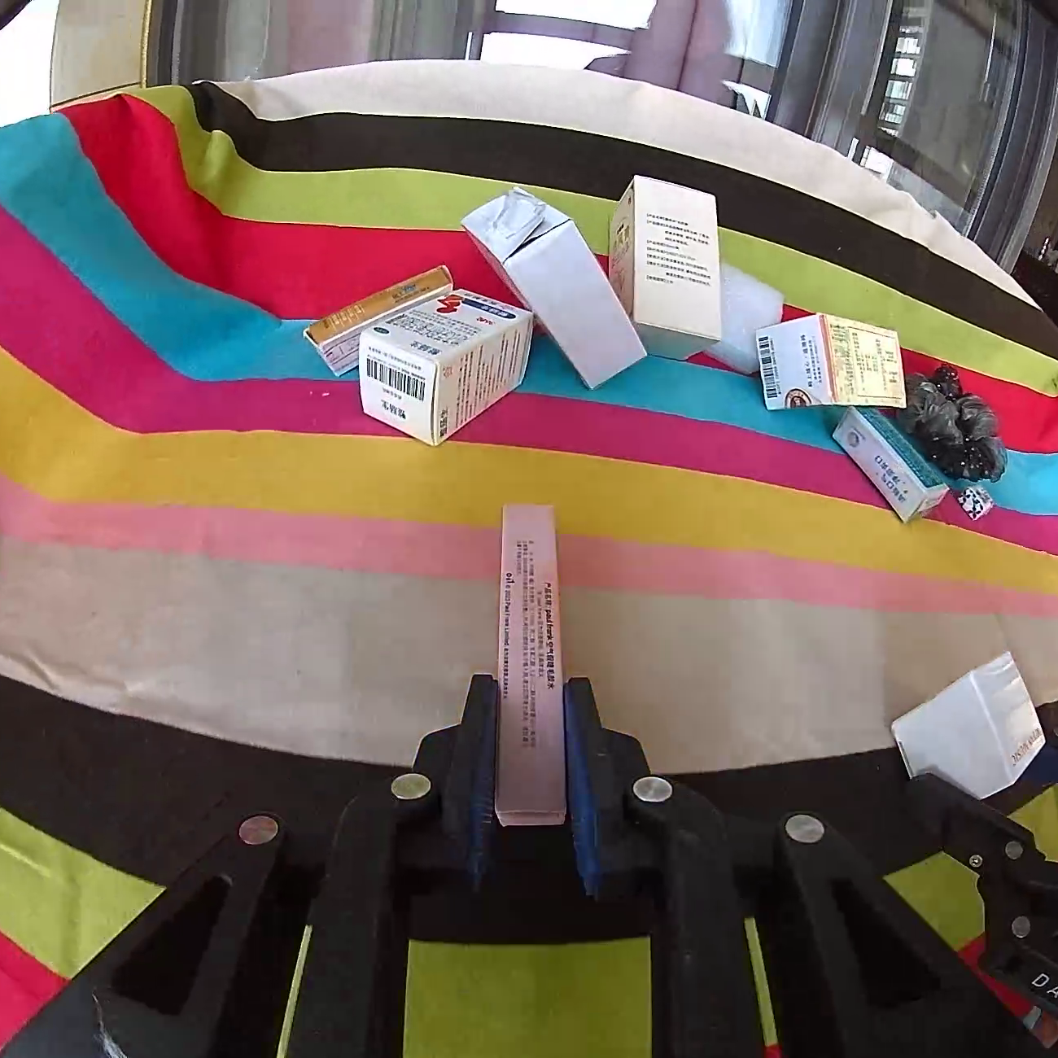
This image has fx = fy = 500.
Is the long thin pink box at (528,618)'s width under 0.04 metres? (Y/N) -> Y
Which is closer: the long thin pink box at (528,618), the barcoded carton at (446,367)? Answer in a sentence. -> The long thin pink box sits closer.
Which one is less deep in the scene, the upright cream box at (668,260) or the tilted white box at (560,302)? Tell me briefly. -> the tilted white box
